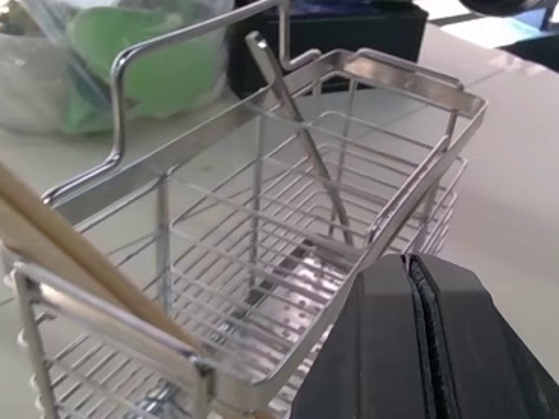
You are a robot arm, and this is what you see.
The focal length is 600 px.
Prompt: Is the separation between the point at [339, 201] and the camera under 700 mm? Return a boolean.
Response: True

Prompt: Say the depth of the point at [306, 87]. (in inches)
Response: 11.3 in

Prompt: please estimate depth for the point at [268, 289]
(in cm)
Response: 33.8 cm

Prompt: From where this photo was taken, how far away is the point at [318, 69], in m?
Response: 0.283 m

